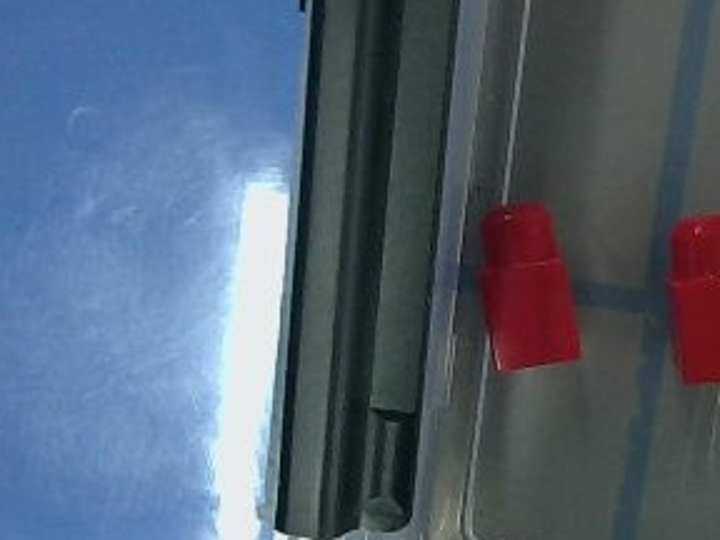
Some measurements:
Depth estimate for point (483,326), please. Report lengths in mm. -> 439 mm
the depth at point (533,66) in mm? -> 430 mm
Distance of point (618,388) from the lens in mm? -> 440 mm
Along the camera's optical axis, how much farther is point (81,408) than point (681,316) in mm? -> 72 mm
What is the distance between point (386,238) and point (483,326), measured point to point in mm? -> 173 mm
